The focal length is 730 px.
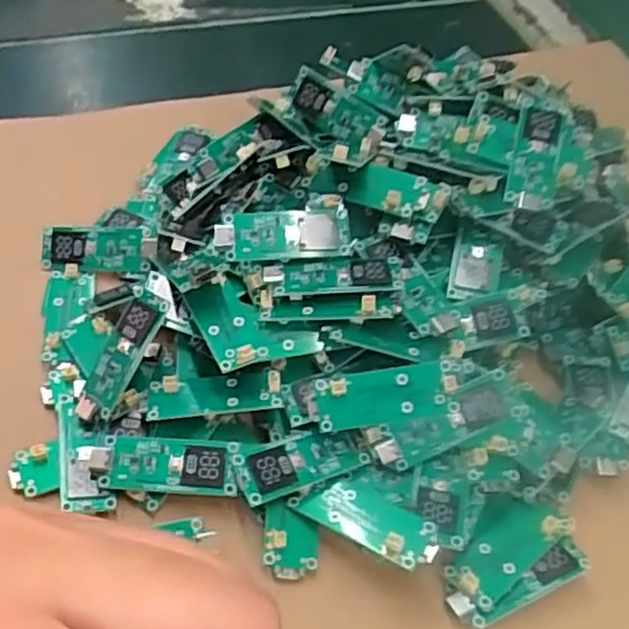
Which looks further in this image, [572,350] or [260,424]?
[572,350]

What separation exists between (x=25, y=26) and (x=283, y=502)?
31.4 cm

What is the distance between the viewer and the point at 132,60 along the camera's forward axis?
1.376 ft

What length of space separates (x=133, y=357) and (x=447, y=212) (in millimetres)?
137

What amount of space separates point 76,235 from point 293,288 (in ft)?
0.335

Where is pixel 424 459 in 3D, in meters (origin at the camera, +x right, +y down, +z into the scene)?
(0.039, 0.052, 0.264)

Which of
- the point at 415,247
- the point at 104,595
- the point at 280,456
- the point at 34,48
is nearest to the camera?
the point at 104,595

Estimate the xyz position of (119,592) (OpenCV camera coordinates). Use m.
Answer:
(-0.032, 0.046, 0.116)

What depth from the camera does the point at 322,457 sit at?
257 millimetres

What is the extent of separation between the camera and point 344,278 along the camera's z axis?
0.897 ft

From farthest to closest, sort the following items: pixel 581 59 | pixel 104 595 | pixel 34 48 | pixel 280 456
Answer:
1. pixel 581 59
2. pixel 34 48
3. pixel 280 456
4. pixel 104 595

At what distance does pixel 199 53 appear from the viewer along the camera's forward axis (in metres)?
0.425

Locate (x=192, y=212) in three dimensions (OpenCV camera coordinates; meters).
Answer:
(-0.052, -0.043, 0.309)

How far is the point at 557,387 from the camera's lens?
0.311m

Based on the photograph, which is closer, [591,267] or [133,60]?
[591,267]

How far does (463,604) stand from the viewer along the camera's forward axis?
0.795ft

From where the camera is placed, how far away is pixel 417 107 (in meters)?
0.322

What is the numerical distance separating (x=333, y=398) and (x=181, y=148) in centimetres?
16.4

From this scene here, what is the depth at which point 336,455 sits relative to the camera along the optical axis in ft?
0.856

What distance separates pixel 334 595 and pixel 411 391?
0.073m

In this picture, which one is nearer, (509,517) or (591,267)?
(509,517)

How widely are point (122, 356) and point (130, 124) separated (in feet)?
0.538

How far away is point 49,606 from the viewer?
0.110 meters
